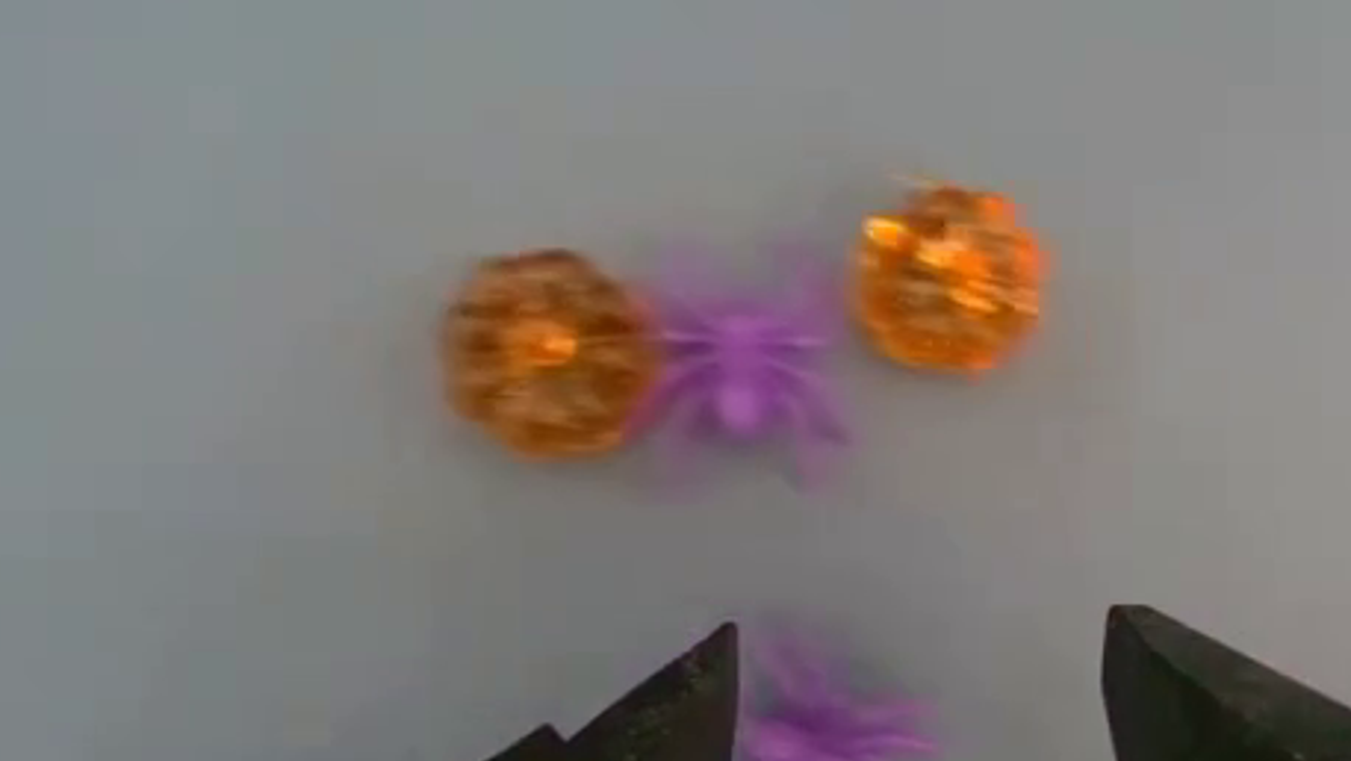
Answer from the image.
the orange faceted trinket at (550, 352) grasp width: 23 millimetres.
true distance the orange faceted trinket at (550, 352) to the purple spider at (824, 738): 59 millimetres.
